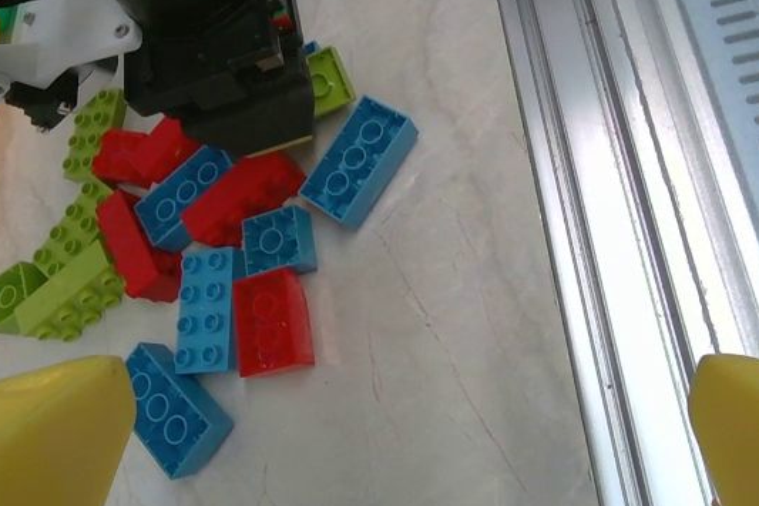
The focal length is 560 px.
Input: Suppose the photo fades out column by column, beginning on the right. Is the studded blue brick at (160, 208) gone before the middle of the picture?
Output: no
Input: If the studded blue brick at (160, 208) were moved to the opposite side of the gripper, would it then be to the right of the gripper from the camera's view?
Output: yes
